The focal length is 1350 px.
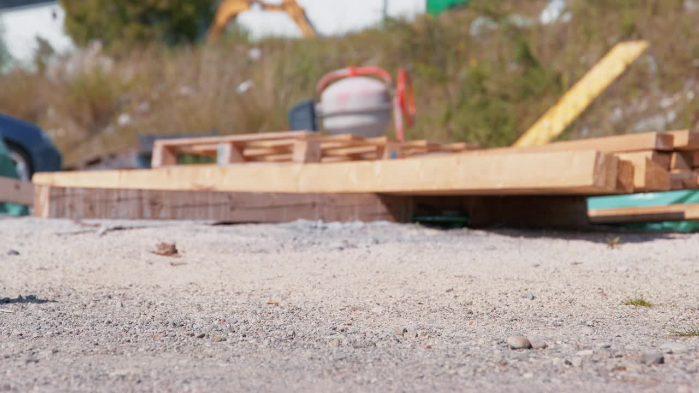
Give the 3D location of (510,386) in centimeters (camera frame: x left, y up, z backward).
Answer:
(-36, -43, -307)

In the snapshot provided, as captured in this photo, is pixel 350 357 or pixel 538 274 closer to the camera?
pixel 350 357

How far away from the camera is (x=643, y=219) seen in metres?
9.98

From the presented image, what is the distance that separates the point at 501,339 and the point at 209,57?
85.7 ft

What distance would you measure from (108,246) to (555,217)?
13.5 ft

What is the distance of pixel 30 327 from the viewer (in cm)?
416

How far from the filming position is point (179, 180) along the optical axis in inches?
431

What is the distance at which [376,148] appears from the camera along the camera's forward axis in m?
11.9

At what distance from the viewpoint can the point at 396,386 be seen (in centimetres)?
309

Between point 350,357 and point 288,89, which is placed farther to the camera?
point 288,89

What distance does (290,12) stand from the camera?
3609cm

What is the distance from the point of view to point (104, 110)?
2705cm

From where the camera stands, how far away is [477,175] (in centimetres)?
808

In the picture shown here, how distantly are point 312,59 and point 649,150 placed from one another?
1810 cm

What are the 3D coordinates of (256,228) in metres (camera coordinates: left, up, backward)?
(0.60, -0.21, -8.83)

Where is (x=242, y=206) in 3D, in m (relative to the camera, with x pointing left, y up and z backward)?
(0.74, -0.07, -9.30)

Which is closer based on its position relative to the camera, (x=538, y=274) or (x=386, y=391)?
(x=386, y=391)

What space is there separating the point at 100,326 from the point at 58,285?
143 cm

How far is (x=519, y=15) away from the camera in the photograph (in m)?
25.0

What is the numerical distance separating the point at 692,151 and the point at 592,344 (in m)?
5.26

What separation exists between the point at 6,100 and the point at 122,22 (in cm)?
956

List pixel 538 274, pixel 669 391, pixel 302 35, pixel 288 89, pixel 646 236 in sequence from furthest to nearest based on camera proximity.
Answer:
pixel 302 35 → pixel 288 89 → pixel 646 236 → pixel 538 274 → pixel 669 391

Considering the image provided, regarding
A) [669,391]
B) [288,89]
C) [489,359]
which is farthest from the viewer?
[288,89]
